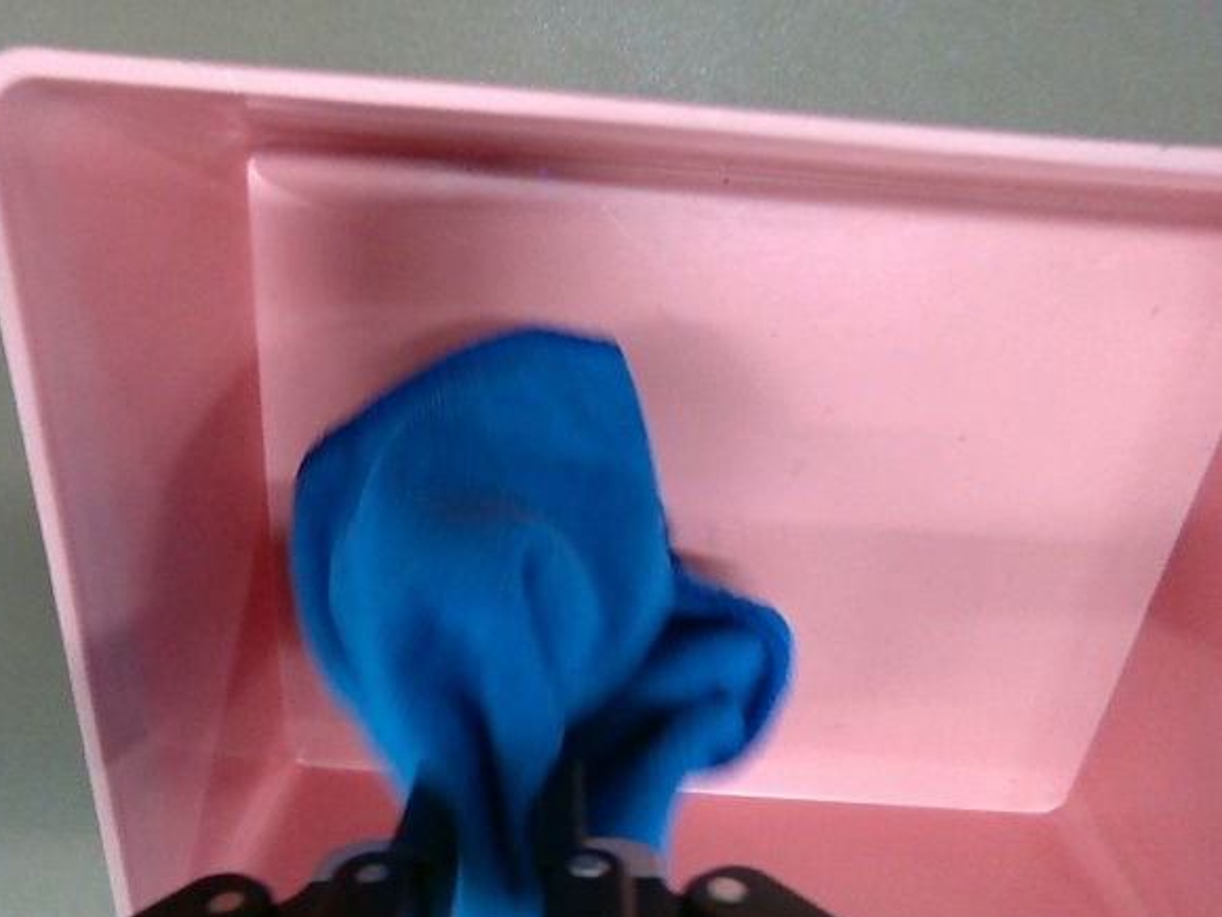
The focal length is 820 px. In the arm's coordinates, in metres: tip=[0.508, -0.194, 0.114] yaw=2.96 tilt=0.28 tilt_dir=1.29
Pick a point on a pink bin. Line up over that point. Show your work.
Pink bin: pixel (923, 353)
Spot straight below the gripper: (499, 806)
Error right in the picture ≈ 0.118 m
Error up in the picture ≈ 0.067 m
Picture right, in the arm's axes = (cos(yaw), sin(yaw)) = (cos(2.96), sin(2.96)) = (-0.984, 0.181)
Picture up, in the arm's axes = (-sin(yaw), cos(yaw)) = (-0.181, -0.984)
Move = error right · picture right + error up · picture up = 0.118 · (-0.984, 0.181) + 0.067 · (-0.181, -0.984) = (-0.128, -0.045) m
Target = tip + move = (0.508, -0.194) + (-0.128, -0.045) = (0.380, -0.239) m
Length of the move = √((-0.128)² + (-0.045)²) = 0.136 m
Lined up before the move (within 0.02 m)? 0.136 ≥ 0.02, so no
